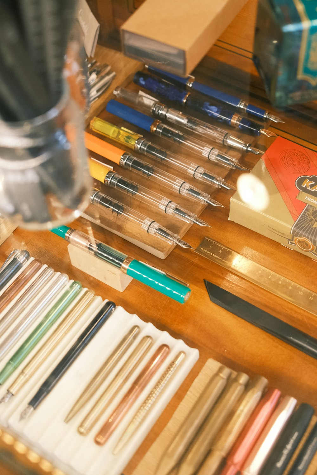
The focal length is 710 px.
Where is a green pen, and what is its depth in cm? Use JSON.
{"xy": [125, 264], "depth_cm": 62.5}
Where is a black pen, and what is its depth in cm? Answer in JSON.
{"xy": [69, 357], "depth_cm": 59.2}
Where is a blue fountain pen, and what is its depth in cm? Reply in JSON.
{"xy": [198, 104], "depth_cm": 71.2}
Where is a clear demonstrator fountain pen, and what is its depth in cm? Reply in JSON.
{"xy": [187, 123], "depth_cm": 71.0}
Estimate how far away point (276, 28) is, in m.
0.58
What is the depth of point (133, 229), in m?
0.66
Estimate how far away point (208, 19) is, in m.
0.59
